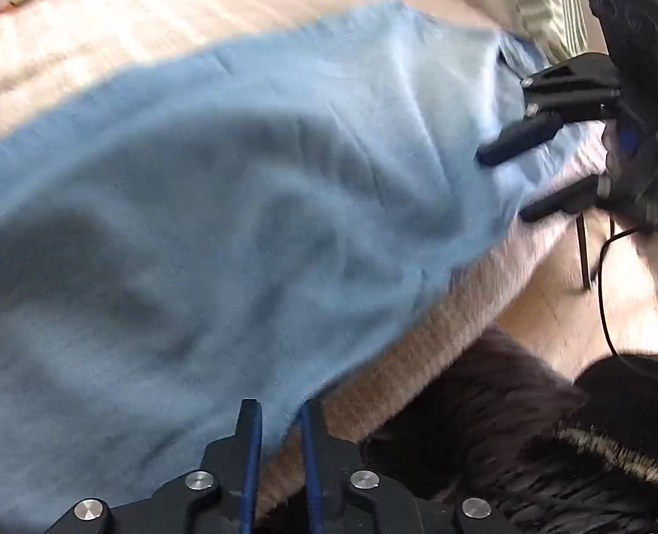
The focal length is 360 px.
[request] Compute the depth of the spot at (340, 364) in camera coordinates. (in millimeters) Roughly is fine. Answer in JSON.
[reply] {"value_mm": 138}
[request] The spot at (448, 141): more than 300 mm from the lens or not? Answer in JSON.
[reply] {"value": false}
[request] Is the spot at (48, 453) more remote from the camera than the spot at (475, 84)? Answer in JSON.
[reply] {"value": false}
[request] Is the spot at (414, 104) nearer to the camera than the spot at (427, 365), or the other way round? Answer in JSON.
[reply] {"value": "spot at (427, 365)"}
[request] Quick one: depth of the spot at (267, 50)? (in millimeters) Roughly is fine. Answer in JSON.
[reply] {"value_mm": 241}
